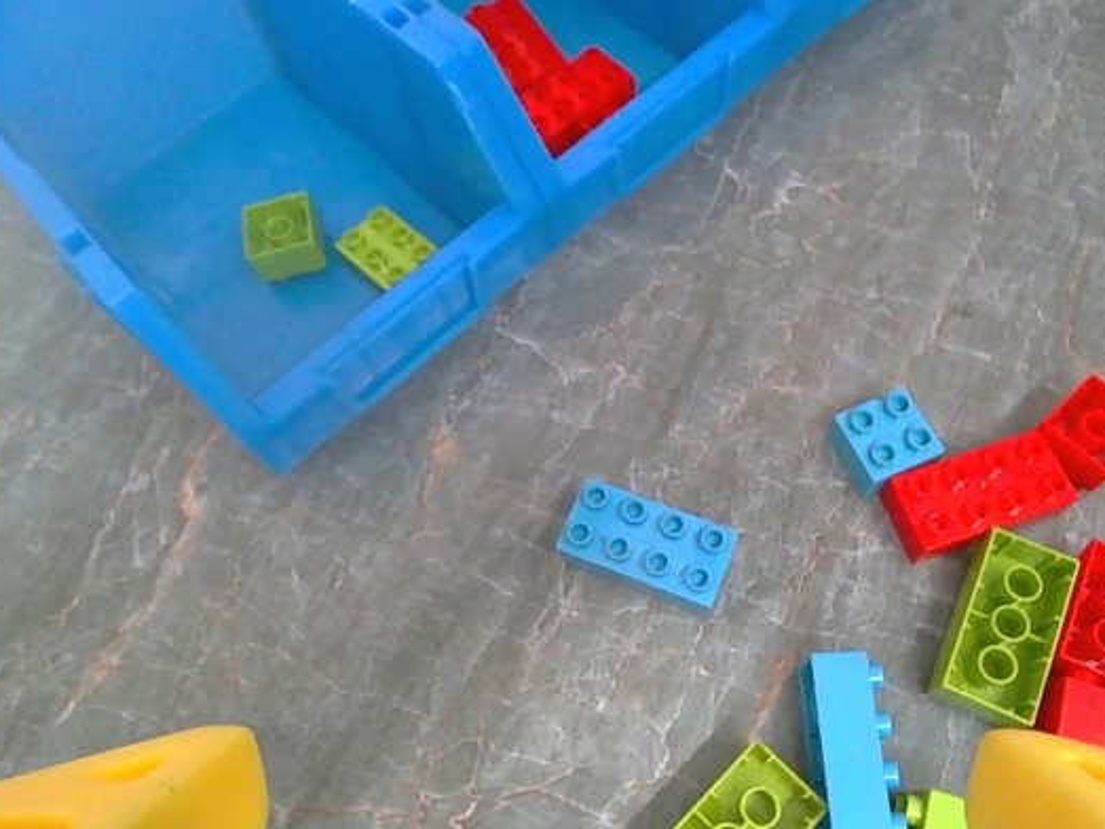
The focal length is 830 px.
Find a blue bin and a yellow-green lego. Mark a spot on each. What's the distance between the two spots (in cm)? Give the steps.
Blue bin: at (151, 91), depth ≈ 42.0 cm
Yellow-green lego: at (282, 233), depth ≈ 39.3 cm
Difference across the image ≈ 11.2 cm
Depth difference = 42.0 - 39.3 = 2.7 cm
Total distance = √(difference across the image² + depth difference²) = √(11.2² + 2.7²) = 11.5 cm
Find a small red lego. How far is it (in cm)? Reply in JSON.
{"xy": [1099, 426], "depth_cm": 32.3}
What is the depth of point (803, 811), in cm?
28.0
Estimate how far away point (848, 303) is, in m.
0.376
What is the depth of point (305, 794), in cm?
30.9
